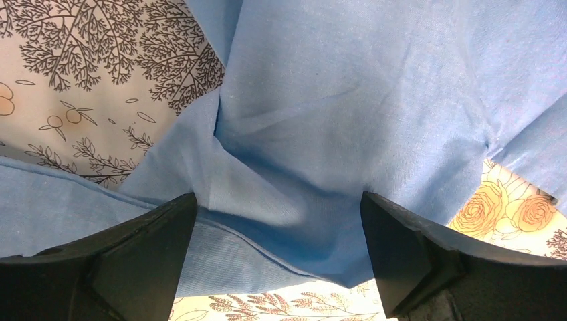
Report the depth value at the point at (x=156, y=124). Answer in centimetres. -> 13.9 centimetres.
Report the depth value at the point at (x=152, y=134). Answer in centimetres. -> 14.0 centimetres.
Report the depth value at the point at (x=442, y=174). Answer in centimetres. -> 14.6 centimetres.
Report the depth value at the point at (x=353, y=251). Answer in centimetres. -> 14.8 centimetres.
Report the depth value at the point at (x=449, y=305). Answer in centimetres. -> 7.0 centimetres.
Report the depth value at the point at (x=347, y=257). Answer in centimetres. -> 14.9 centimetres.
